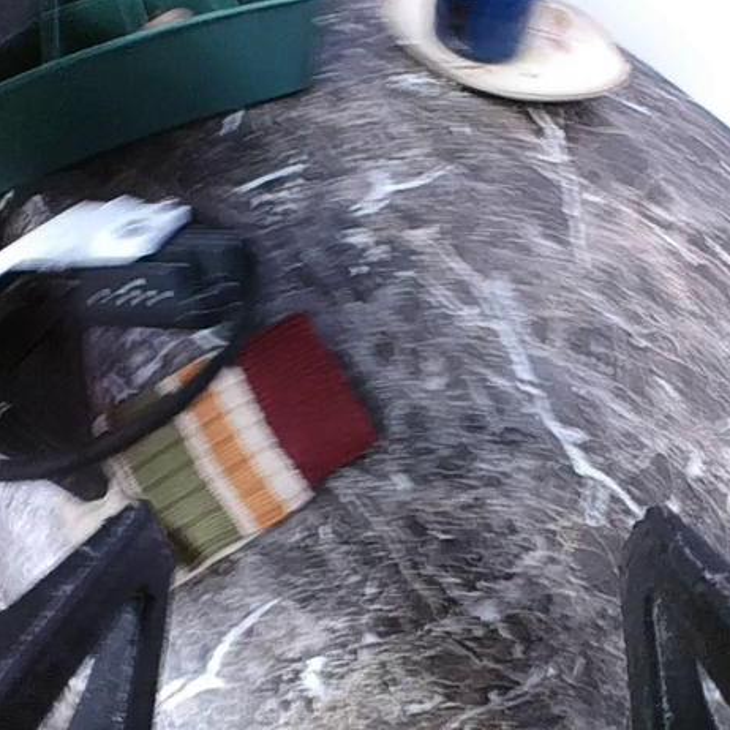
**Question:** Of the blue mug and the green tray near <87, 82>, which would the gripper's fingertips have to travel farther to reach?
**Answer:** blue mug

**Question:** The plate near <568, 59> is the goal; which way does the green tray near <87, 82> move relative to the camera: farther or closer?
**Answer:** farther

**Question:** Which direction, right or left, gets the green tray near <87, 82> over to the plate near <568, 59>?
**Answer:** right

